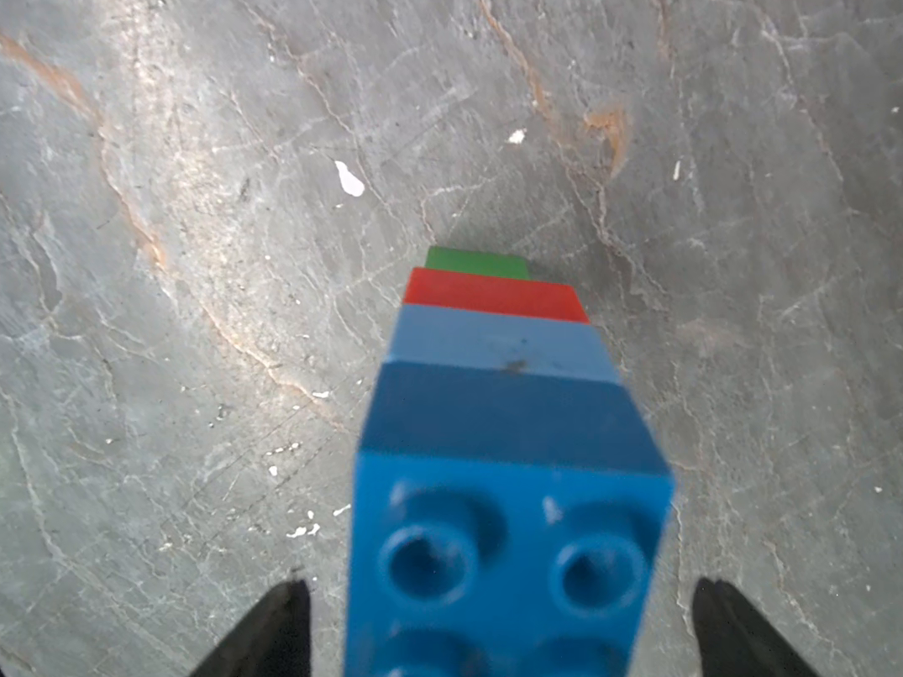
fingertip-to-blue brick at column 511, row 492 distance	2.0 inches.
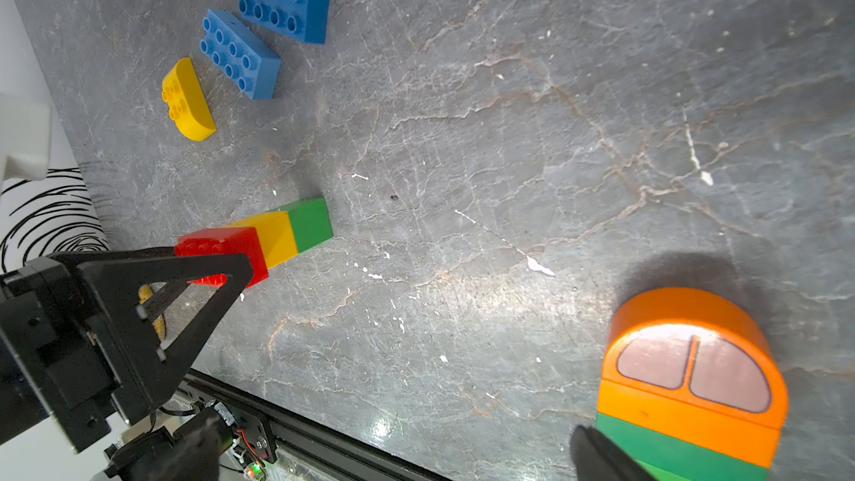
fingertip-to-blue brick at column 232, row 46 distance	11.0 inches.
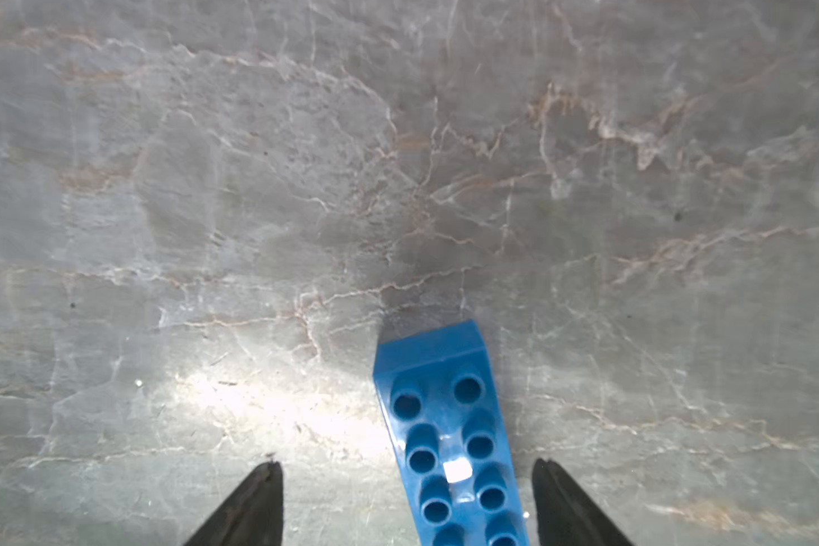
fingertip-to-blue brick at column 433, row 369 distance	1.0 inches.
